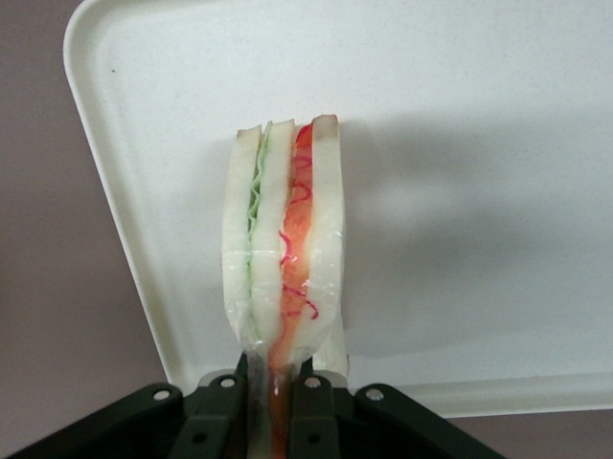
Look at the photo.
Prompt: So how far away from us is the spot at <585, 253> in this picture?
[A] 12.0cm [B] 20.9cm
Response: [B] 20.9cm

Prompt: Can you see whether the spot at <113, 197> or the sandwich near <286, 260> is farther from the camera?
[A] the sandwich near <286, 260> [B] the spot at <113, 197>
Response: [B] the spot at <113, 197>

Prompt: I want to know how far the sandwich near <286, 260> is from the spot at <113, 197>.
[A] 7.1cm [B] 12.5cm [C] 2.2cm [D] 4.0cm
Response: [B] 12.5cm

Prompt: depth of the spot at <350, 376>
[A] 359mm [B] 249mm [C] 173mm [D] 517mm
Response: [B] 249mm

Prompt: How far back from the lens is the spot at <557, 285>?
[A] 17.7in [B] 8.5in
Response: [B] 8.5in

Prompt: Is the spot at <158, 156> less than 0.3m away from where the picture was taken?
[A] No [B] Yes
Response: [B] Yes

